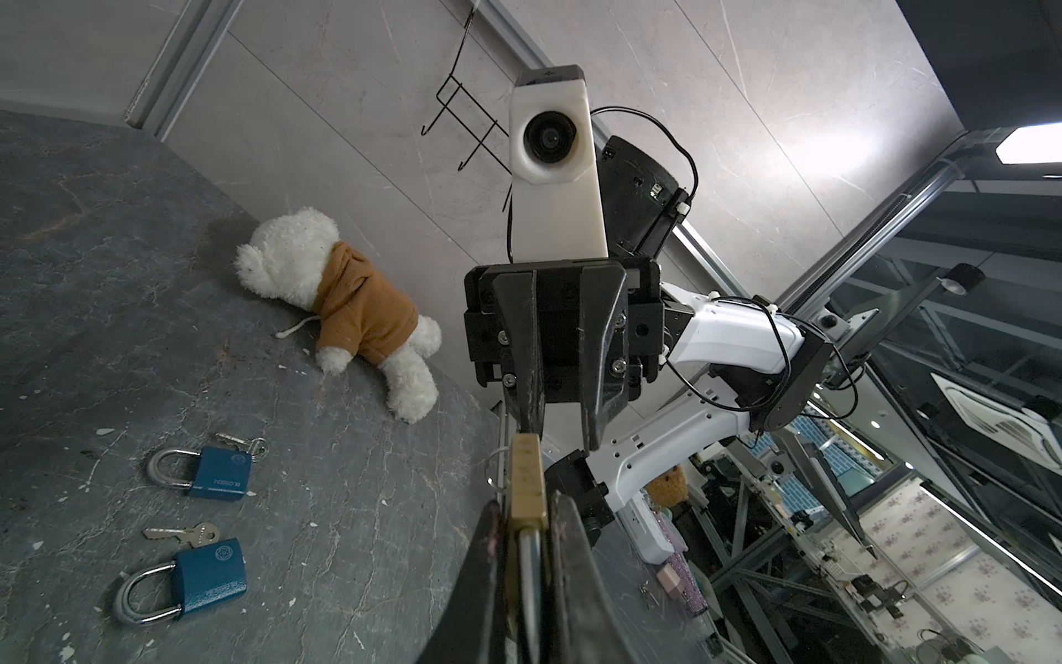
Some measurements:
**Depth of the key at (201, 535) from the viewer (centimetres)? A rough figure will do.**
27 cm

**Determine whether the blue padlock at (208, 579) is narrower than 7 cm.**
Yes

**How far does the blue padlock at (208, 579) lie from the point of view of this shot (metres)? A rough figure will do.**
0.24 m

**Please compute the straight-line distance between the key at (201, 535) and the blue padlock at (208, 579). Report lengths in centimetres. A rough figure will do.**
4 cm

